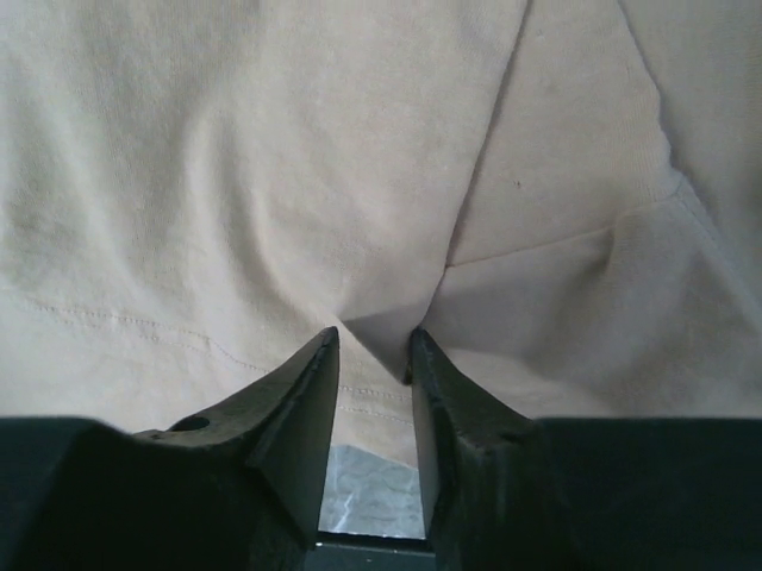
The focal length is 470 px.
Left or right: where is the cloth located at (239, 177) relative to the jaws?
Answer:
Left
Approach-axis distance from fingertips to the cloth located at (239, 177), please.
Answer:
Around 45 mm
